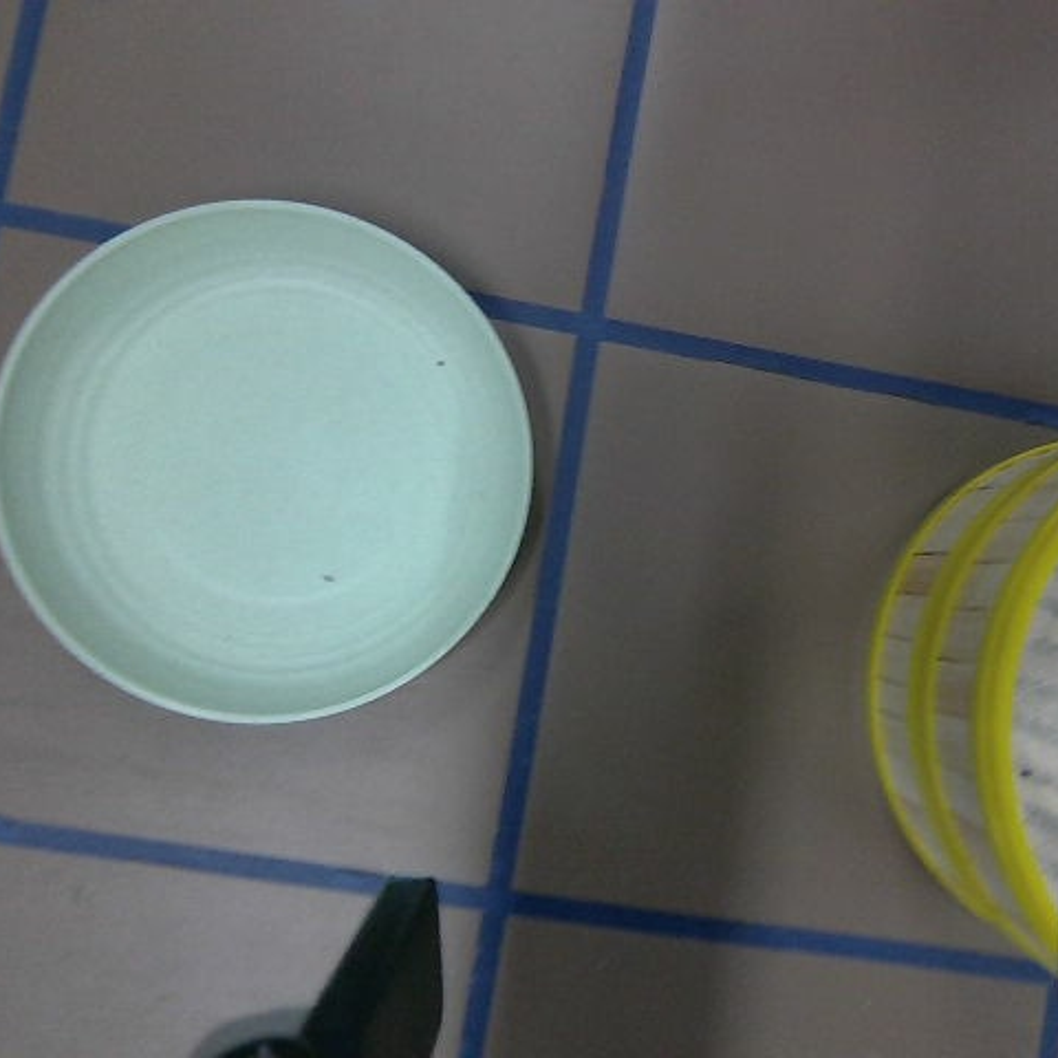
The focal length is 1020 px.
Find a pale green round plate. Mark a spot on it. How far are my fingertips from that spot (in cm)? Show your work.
Where the fingertips would meet: pixel (743, 898), depth ~ 16.0 cm
Pale green round plate: pixel (258, 441), depth ~ 40.9 cm
Forward = object depth - fingertip depth = 40.9 - 16.0 = 24.9 cm
Right of the fingertips ~ -17.6 cm
Down from the fingertips ~ -9.3 cm
Straight-line distance = sqrt(forward**2 + right**2 + down**2) = sqrt(24.9**2 + (-17.6)**2 + (-9.3)**2) = 31.9 cm
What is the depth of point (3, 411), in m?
0.382
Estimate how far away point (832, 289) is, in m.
0.440
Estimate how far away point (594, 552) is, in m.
0.424
